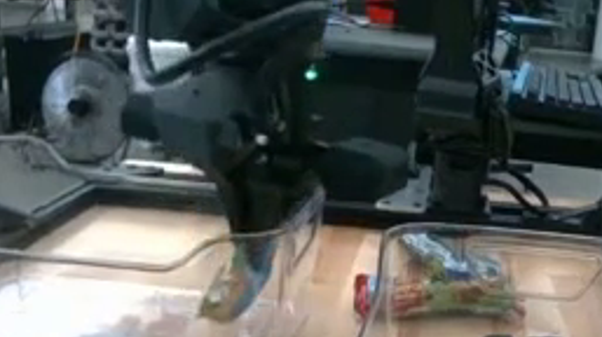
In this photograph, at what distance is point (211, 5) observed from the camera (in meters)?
0.412

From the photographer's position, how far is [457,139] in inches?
28.54

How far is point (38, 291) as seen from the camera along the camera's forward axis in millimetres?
483

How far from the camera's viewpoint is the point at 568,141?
1.392m

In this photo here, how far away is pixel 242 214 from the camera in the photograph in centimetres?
50.0

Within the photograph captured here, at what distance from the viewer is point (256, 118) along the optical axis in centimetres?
45.8

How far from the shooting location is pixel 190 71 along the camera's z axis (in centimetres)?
43.0

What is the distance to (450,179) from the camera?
0.756m
